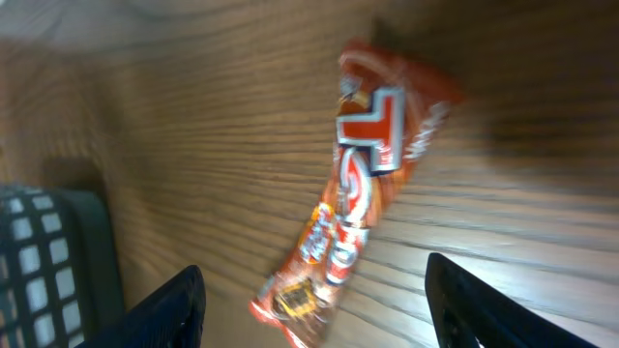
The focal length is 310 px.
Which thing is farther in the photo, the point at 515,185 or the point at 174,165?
the point at 174,165

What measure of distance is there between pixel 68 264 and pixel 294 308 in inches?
10.89

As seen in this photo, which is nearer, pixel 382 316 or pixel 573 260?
pixel 573 260

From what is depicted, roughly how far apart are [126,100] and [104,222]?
0.145 m

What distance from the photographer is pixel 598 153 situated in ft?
0.353

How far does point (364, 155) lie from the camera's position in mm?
125

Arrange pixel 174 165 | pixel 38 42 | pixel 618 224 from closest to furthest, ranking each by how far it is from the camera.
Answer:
pixel 618 224
pixel 174 165
pixel 38 42

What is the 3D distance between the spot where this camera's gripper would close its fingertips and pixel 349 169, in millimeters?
55

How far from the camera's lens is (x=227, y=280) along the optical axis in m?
0.241

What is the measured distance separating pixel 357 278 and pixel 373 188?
70 millimetres

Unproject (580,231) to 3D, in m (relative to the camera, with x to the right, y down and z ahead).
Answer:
(0.101, 0.022, 0.115)

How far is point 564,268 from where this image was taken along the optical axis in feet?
0.391

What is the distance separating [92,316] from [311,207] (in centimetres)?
30.8

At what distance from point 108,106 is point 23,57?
0.823 ft

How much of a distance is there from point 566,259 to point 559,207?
2.0 cm

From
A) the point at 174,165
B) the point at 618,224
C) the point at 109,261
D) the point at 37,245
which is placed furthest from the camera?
the point at 109,261

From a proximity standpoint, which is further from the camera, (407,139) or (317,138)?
(317,138)

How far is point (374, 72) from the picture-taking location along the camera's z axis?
0.119 metres

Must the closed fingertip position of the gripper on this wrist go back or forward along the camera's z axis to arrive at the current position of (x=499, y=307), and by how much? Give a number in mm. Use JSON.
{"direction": "back", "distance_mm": 30}

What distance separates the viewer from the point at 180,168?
25.2cm

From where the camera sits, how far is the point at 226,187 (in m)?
0.223

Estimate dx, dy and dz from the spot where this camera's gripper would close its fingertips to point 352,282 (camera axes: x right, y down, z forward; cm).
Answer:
(2.6, 2.7, 8.1)

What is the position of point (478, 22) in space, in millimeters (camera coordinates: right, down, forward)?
(67, -59, 121)

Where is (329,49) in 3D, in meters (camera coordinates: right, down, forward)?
(0.011, -0.062, 0.159)

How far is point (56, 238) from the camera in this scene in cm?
30.5

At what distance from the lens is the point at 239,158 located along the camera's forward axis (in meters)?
0.210

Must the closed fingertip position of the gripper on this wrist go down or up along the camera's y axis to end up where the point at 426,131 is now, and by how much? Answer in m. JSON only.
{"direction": "up", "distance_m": 0.050}
